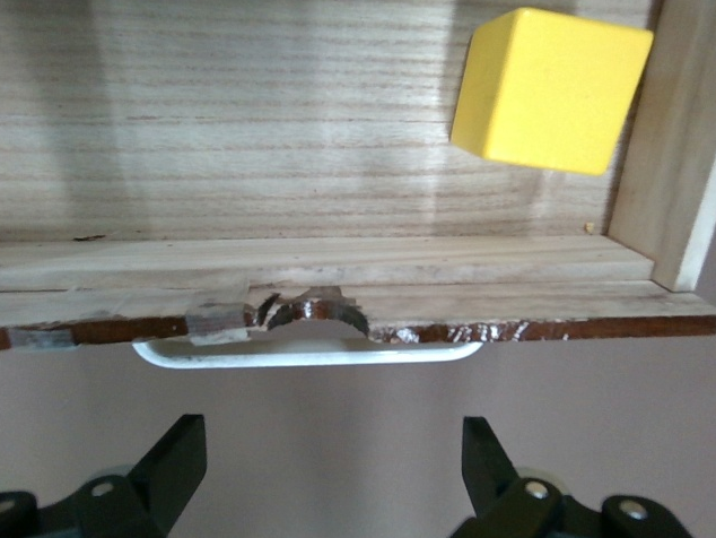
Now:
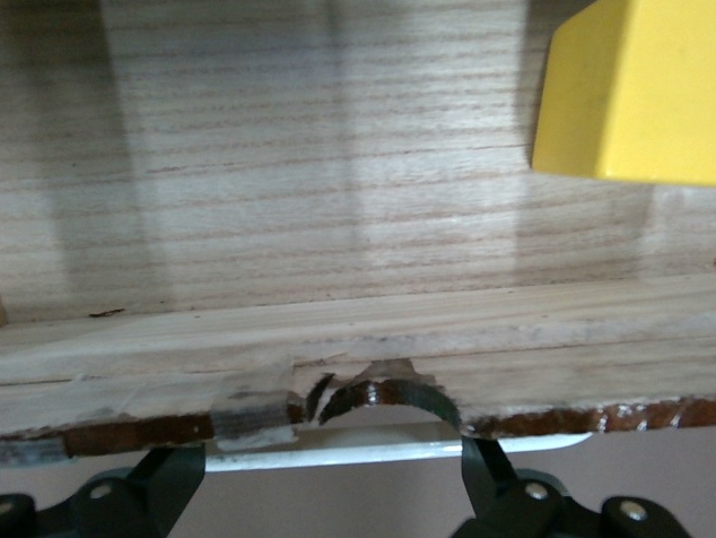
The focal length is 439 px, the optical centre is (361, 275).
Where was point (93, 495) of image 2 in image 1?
on the gripper
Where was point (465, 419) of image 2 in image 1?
moved
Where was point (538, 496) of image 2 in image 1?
on the gripper
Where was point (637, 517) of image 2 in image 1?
on the gripper
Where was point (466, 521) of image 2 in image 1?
on the gripper
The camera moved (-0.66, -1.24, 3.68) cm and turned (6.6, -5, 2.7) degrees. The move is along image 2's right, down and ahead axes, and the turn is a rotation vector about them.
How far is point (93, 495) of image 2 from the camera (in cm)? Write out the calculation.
Match in image 1: it moves with the camera, so can't triangulate
Estimated depth ~ 10.2 cm
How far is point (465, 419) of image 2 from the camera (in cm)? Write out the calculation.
Match in image 1: it moved, so can't triangulate
Estimated depth ~ 8.9 cm
